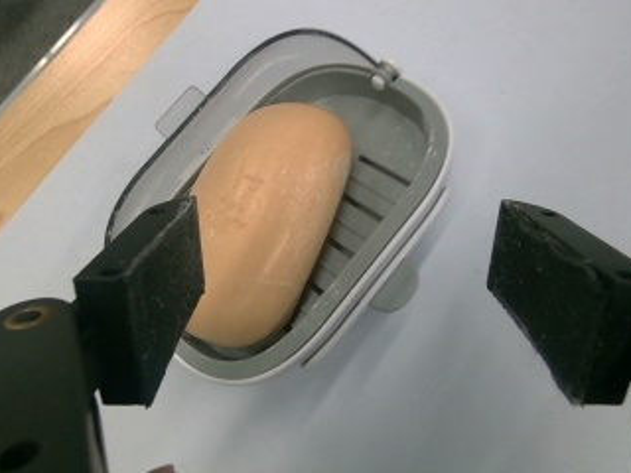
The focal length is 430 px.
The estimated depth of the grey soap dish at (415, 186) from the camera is 0.158 m.
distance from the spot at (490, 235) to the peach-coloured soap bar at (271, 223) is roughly 0.103 m
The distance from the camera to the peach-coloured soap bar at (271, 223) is 0.163 m.
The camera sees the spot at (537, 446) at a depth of 0.177 m.
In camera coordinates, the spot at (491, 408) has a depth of 0.181 m.
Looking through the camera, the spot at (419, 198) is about 0.156 m away.
